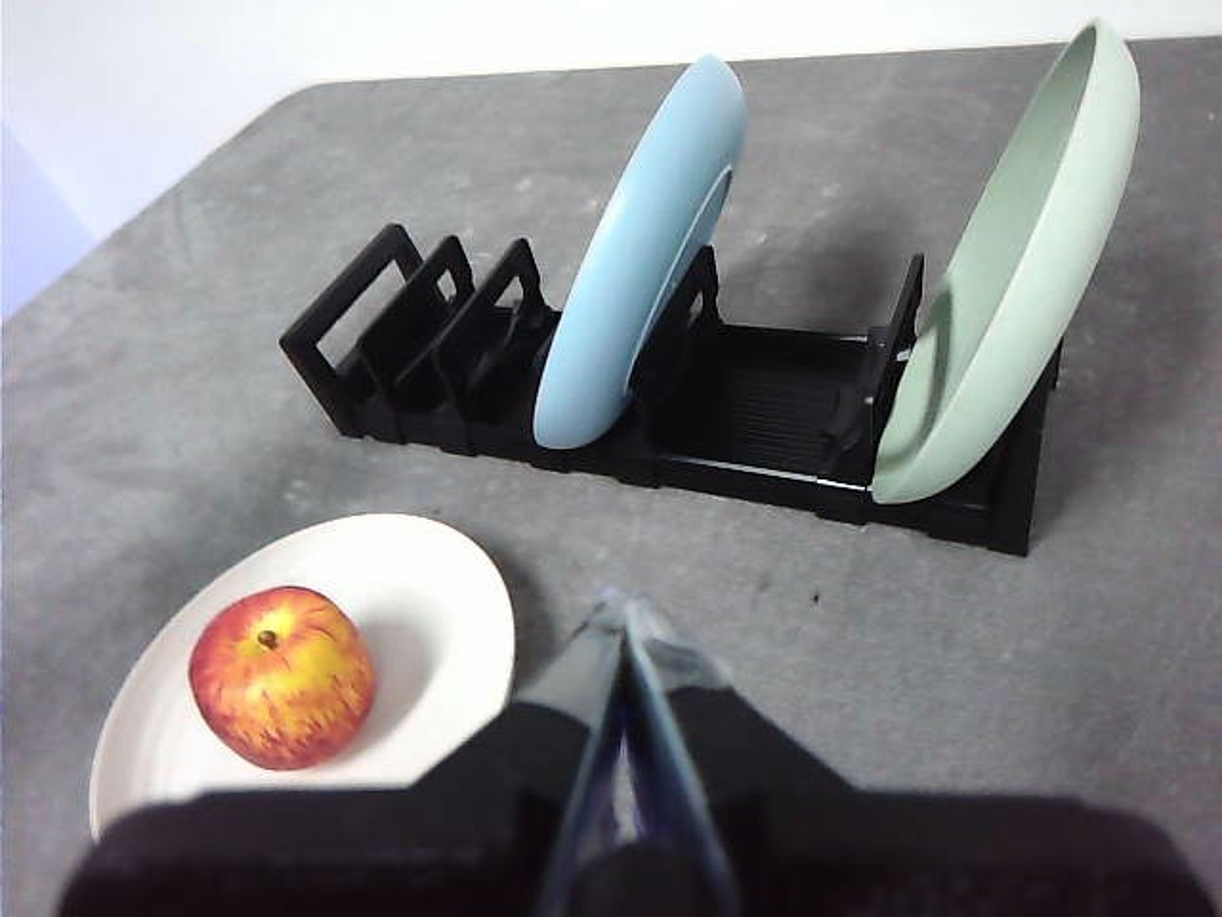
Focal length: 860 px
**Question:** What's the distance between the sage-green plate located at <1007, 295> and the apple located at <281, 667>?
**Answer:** about 298 millimeters

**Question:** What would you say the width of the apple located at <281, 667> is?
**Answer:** about 79 millimeters

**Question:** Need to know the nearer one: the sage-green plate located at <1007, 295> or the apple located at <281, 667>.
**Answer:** the sage-green plate

